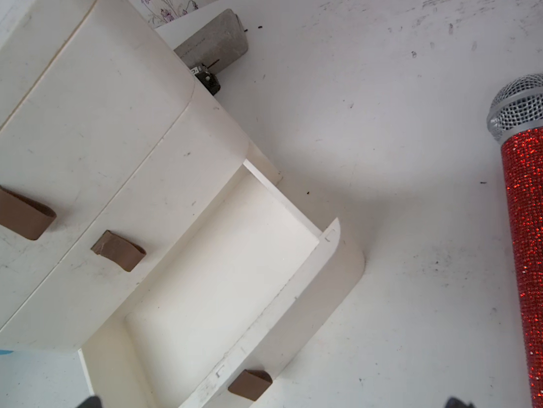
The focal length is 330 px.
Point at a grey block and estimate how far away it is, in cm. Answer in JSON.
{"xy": [216, 44], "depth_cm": 46.2}
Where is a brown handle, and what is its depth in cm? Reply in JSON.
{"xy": [23, 215], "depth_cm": 20.8}
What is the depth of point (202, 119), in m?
0.252
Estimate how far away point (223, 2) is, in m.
0.552
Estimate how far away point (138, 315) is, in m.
0.391
